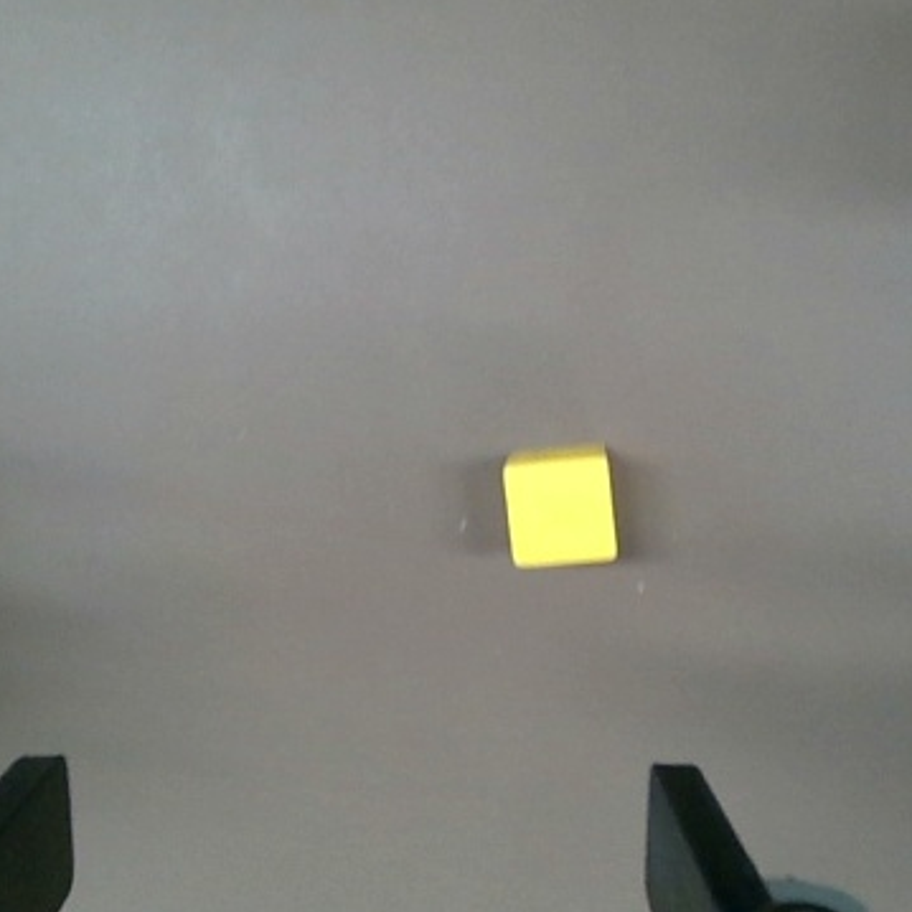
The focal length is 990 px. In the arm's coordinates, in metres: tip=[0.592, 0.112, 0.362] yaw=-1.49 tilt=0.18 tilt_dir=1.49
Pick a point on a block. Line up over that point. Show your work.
Block: pixel (562, 509)
Spot straight below the gripper: (520, 497)
Gap right in the picture ≈ 0.020 m
Gap up in the picture ≈ -0.006 m
Picture right, in the arm's axes = (cos(yaw), sin(yaw)) = (cos(-1.49), sin(-1.49)) = (0.081, -0.997)
Picture up, in the arm's axes = (-sin(yaw), cos(yaw)) = (0.997, 0.081)
Move = gap right * picture right + gap up * picture up = 0.020 * (0.081, -0.997) + (-0.006) * (0.997, 0.081) = (-0.004, -0.020) m
Target = tip + move = (0.592, 0.112) + (-0.004, -0.020) = (0.588, 0.092) m
Distance to move = sqrt((-0.004)^2 + (-0.020)^2) = 0.02040 m
Lined up to begin with (within 0.02 m)? 0.02040 >= 0.02, so no
